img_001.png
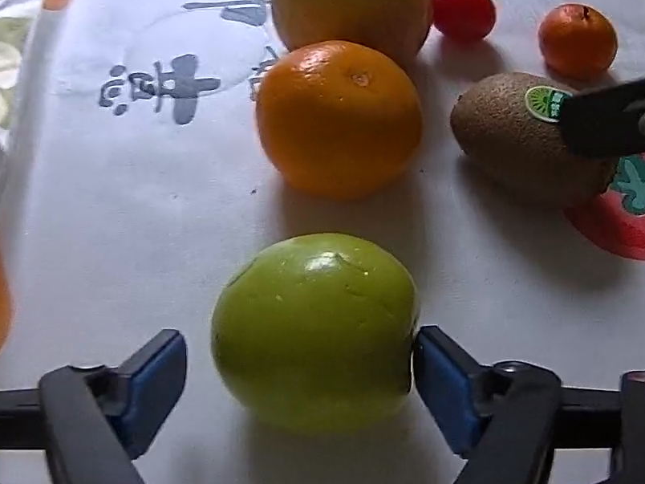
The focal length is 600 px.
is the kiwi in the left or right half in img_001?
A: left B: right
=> B
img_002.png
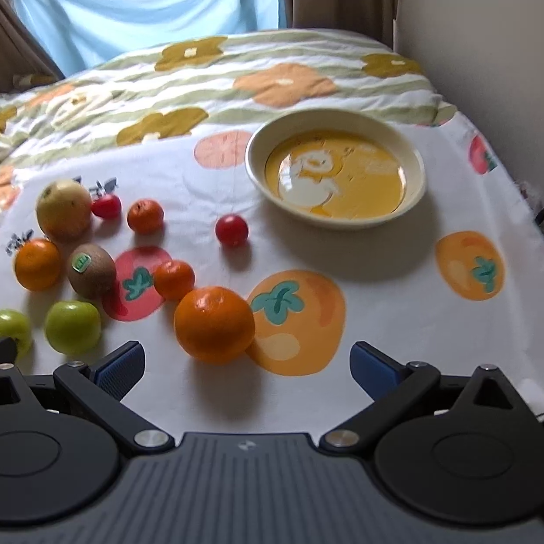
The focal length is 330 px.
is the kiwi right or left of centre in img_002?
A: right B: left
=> B
